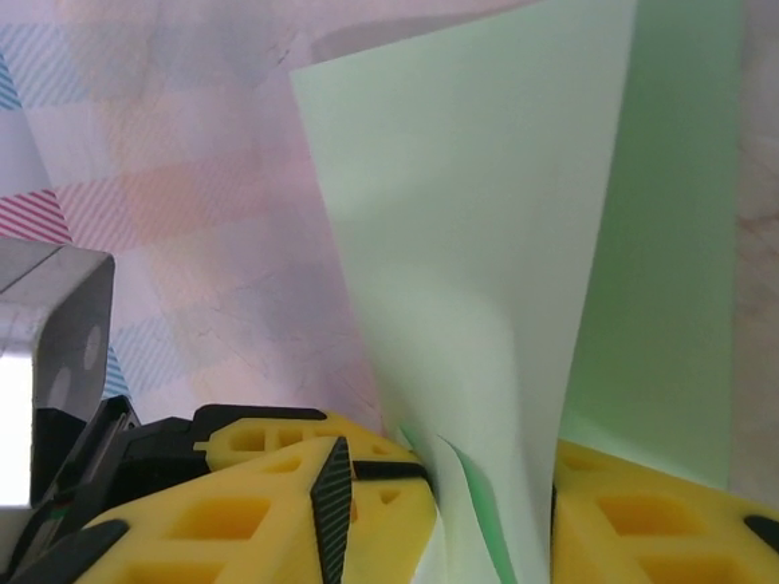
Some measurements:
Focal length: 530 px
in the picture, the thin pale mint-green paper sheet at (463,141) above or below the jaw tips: above
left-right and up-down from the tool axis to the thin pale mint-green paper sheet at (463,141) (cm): 1 right / 5 up
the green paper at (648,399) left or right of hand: right
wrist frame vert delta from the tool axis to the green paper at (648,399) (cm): 1 up
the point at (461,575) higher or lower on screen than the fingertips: lower
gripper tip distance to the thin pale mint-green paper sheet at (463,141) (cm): 6
